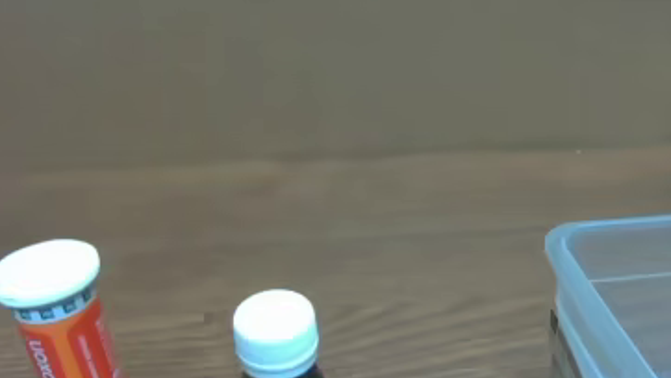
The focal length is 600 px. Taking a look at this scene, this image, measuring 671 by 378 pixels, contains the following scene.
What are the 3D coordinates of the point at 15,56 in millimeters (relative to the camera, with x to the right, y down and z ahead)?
(-288, -119, 577)

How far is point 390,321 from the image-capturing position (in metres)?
0.38

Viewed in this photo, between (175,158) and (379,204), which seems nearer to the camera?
(379,204)

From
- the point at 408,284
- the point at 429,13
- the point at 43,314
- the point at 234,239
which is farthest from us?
the point at 429,13

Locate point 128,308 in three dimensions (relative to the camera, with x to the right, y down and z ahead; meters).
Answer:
(-0.137, 0.081, 0.410)

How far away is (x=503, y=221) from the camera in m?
0.49

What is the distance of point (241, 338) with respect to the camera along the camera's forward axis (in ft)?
0.69

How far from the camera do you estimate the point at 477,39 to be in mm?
576

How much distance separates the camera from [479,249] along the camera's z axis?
45.2 cm

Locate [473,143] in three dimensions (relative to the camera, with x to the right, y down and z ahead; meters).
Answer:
(0.144, -0.046, 0.619)

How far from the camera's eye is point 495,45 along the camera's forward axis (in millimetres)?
578

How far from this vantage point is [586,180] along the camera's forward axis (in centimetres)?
54.8

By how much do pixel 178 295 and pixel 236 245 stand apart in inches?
2.72

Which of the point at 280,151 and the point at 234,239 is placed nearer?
the point at 234,239

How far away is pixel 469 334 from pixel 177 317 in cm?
19.0

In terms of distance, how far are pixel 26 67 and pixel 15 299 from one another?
448 mm

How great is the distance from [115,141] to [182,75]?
3.83 inches

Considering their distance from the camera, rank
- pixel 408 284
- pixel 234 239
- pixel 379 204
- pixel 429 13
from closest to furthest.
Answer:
pixel 408 284
pixel 234 239
pixel 379 204
pixel 429 13

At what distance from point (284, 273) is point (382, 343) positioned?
4.08 inches

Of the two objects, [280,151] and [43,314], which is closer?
[43,314]

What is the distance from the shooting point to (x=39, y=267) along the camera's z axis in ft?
0.68

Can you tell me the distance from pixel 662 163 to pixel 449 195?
0.22 meters

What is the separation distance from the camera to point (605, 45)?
57.9 cm
